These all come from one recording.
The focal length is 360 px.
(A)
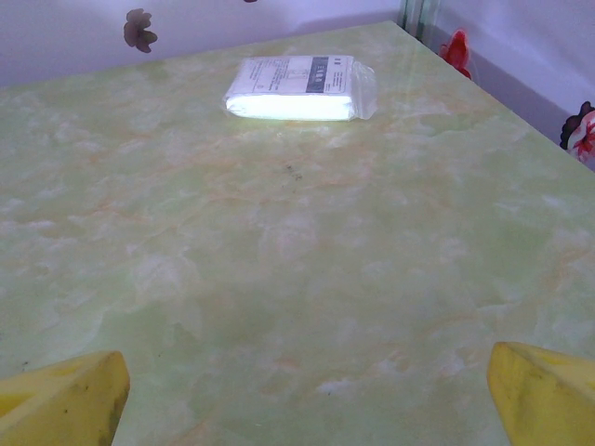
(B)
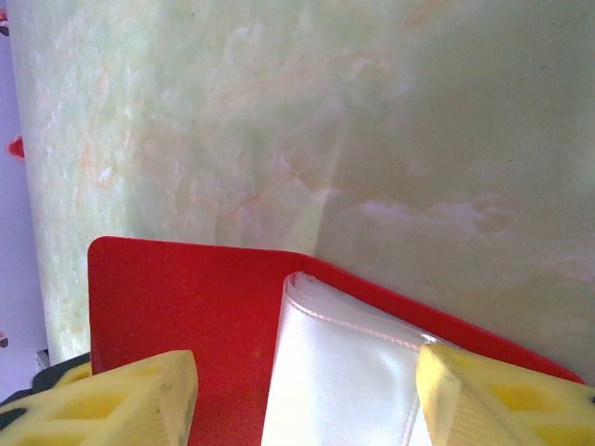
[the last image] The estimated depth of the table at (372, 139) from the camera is 4.2 in.
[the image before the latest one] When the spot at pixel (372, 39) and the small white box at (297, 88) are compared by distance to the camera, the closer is the small white box at (297, 88).
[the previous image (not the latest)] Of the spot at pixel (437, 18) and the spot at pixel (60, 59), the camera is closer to the spot at pixel (60, 59).
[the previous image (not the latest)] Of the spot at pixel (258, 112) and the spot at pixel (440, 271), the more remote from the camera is the spot at pixel (258, 112).
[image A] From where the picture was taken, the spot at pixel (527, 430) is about 3.1 in away.
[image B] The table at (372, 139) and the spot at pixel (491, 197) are 1.5 in apart.
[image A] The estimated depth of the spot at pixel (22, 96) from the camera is 13.3 in.
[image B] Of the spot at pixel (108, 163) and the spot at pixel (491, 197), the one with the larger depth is the spot at pixel (108, 163).
